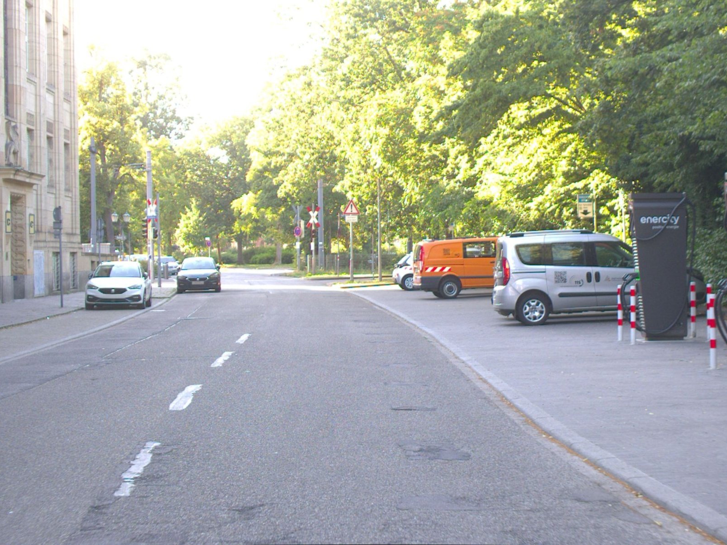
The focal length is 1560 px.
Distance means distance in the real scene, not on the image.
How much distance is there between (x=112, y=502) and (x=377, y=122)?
57066mm

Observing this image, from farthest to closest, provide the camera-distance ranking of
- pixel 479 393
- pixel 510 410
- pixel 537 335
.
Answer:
pixel 537 335
pixel 479 393
pixel 510 410

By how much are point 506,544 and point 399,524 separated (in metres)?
0.85

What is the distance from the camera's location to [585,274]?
3137 centimetres

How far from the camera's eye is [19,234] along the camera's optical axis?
47.7 meters

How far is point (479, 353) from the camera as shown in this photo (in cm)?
2472

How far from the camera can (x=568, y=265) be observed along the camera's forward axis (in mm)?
31448

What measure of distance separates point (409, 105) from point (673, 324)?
136 feet

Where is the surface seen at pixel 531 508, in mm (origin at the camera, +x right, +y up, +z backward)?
(1059, -1474, -9790)

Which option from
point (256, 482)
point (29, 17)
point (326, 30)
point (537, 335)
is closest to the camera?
point (256, 482)

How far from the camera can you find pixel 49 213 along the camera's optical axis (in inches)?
2117

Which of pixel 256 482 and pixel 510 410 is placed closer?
pixel 256 482

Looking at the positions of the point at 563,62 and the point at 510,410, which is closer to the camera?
the point at 510,410

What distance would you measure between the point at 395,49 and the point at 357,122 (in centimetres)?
581

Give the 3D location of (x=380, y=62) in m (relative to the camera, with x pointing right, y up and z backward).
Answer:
(0.75, 9.18, -68.43)

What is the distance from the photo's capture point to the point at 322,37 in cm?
7438

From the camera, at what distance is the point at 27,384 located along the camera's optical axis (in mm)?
19778

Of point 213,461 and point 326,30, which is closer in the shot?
point 213,461

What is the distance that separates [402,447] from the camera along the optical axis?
1270 centimetres

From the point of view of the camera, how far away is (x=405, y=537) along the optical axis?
342 inches

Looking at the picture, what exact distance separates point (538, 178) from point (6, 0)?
17231 millimetres

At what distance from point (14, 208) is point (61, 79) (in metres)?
8.87

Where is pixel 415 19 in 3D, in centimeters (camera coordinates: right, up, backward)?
(228, 1090, -6741)
